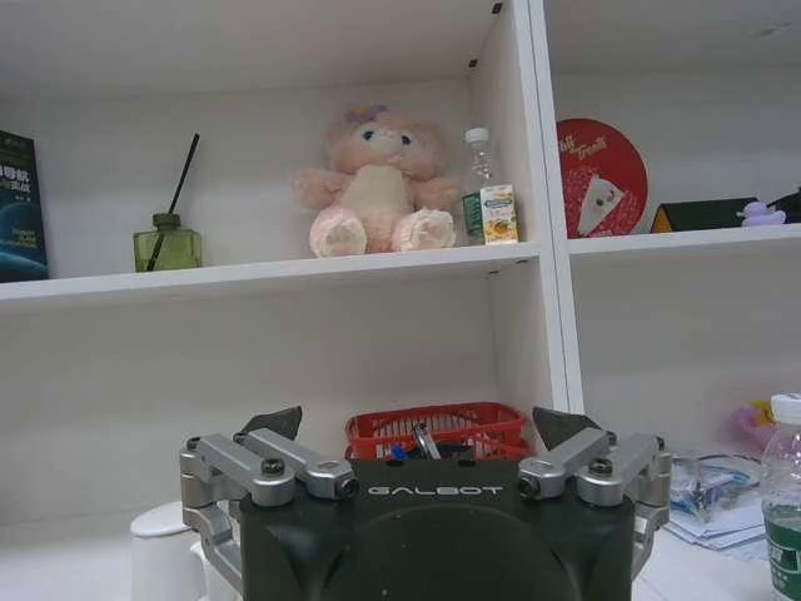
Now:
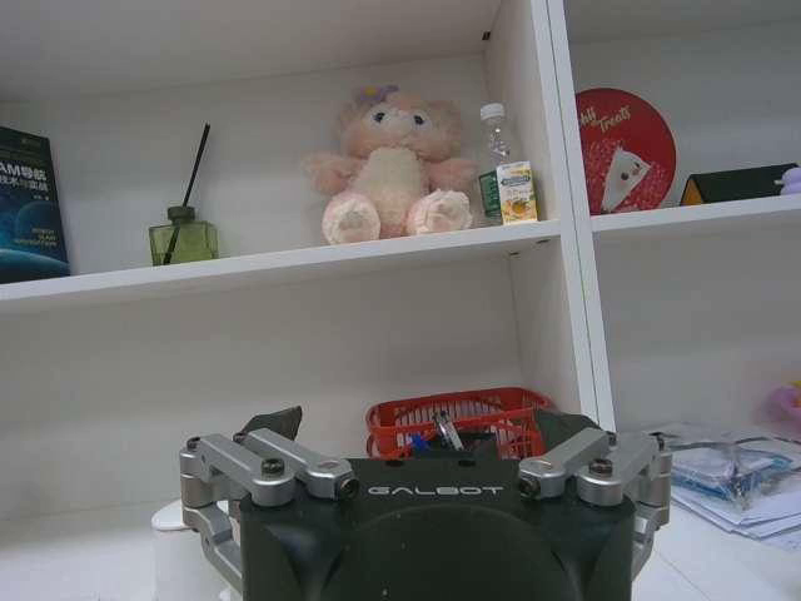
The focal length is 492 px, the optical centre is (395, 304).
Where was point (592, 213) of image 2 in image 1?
[569, 236]
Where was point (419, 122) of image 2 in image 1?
[407, 142]
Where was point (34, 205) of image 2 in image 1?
[15, 206]
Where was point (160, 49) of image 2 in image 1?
[154, 58]
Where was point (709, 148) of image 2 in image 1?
[678, 179]
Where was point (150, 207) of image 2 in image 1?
[135, 212]
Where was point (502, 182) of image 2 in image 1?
[485, 203]
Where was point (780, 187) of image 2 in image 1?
[741, 219]
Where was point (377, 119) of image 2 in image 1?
[366, 137]
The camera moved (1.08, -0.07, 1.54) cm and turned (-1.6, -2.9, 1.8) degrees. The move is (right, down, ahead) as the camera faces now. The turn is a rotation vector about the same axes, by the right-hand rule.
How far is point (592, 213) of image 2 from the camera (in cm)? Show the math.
In image 1: (569, 236)
Lens distortion: small
With the camera's turn undone = (569, 236) rotated by (1.6, 2.9, -1.8) degrees = (596, 215)
Shift in x = 596 - 592 = 4 px, too small to triangulate
Depth by eye ~ 73.5 cm
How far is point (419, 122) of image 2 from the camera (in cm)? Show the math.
In image 1: (407, 142)
Lens distortion: small
With the camera's turn undone = (407, 142) rotated by (1.6, 2.9, -1.8) degrees = (427, 126)
Shift in x = 427 - 419 = 8 px, too small to triangulate
Depth by eye ~ 71.8 cm
